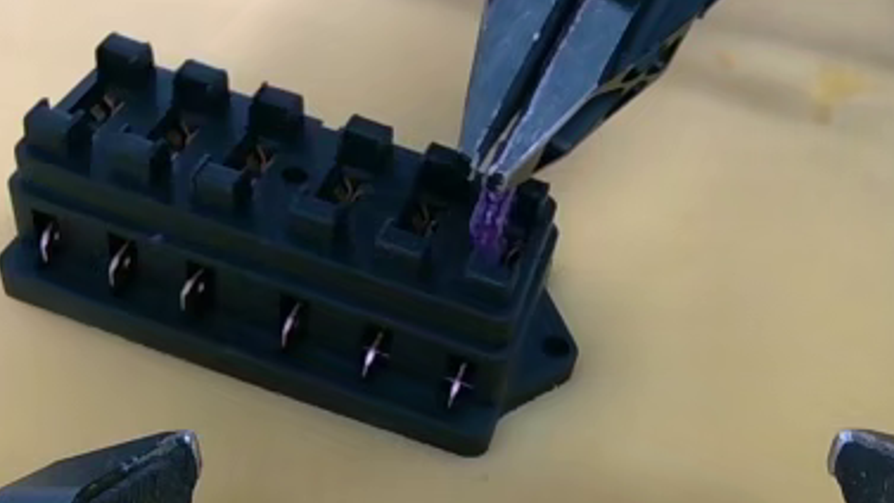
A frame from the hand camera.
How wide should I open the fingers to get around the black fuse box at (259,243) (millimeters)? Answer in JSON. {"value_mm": 46}
